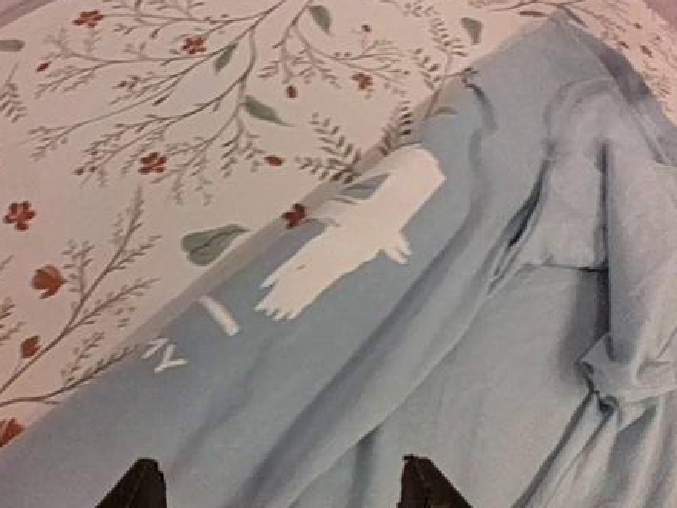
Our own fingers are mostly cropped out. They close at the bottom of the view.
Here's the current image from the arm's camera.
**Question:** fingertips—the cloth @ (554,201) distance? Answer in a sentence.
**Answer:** Right now, the cloth @ (554,201) is 23.9 centimeters from the gripper tips.

